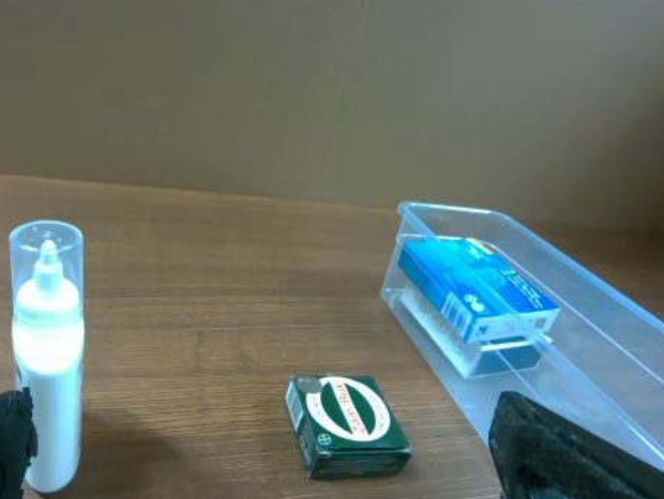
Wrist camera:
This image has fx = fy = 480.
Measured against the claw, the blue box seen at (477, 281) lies right.
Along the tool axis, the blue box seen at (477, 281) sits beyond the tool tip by 0.26 meters.
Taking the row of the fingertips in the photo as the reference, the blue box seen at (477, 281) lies above it.
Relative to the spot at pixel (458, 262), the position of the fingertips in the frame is lower.
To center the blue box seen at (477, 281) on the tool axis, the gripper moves 0.17 meters right and 0.12 meters down.
